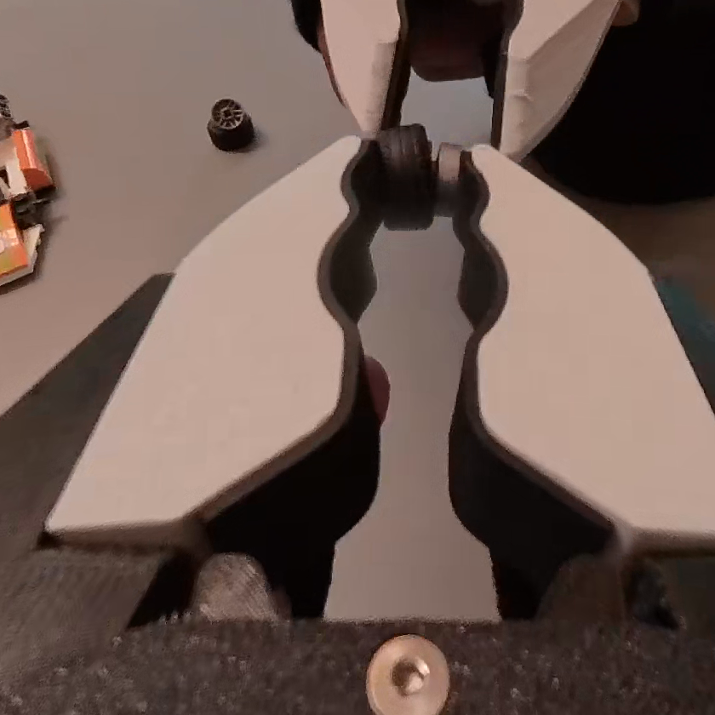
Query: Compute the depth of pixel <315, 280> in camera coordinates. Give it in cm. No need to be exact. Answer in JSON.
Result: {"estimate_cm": 9}
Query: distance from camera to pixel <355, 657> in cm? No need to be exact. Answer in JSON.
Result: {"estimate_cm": 6}
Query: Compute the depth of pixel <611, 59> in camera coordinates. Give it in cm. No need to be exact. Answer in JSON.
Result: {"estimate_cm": 29}
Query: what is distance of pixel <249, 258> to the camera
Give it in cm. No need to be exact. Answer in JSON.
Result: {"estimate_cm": 10}
